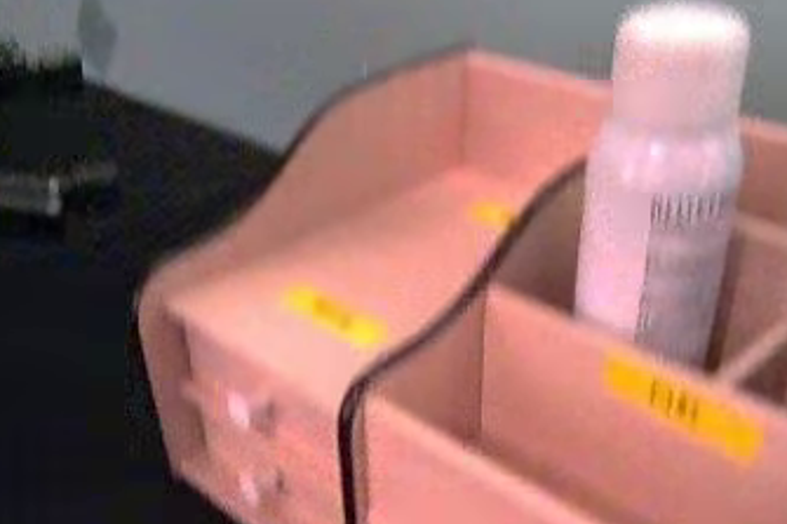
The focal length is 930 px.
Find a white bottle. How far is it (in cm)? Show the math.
Pixel: (666, 156)
Edge pixels: (636, 340), (692, 1)
Size in the image = √((692 - 636)² + (340 - 1)²) = 344 px
Physical size ≈ 9.6 cm
Depth = focal length × physical size / size in the image = 930 × 9.6 / 344 = 26.0 cm
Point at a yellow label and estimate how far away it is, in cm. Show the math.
Pixel: (724, 428)
Edge pixels: (607, 365), (757, 448)
Size in the image = √((757 - 607)² + (448 - 365)²) = 171 px
Physical size ≈ 4.9 cm
Depth = focal length × physical size / size in the image = 930 × 4.9 / 171 = 26.6 cm
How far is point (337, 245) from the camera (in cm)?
38.1
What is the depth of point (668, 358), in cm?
28.7
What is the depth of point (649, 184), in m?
0.26
